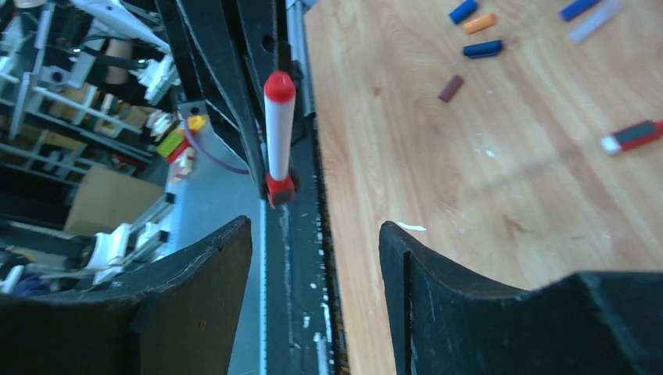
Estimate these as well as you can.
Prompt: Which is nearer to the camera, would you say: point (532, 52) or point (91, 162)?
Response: Point (532, 52)

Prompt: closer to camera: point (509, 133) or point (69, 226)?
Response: Point (509, 133)

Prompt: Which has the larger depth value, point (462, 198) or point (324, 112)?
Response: Point (324, 112)

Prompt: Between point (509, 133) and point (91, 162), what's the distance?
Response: 513.5 centimetres

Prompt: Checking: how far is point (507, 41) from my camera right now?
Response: 35.0 centimetres

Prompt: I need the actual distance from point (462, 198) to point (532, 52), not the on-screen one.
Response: 15.9 centimetres

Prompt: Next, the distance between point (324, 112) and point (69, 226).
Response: 345.7 centimetres

